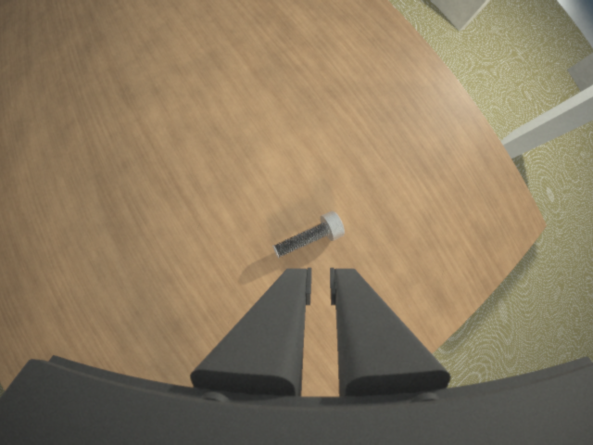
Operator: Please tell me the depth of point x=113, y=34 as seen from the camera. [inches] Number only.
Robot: 17.7
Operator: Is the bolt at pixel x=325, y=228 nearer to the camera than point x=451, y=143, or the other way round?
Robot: bolt at pixel x=325, y=228
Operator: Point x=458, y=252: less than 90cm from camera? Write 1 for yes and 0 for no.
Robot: 1
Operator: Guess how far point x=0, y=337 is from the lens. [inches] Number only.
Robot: 13.5
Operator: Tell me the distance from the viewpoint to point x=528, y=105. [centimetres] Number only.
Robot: 175.3
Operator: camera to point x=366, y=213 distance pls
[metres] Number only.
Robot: 0.458
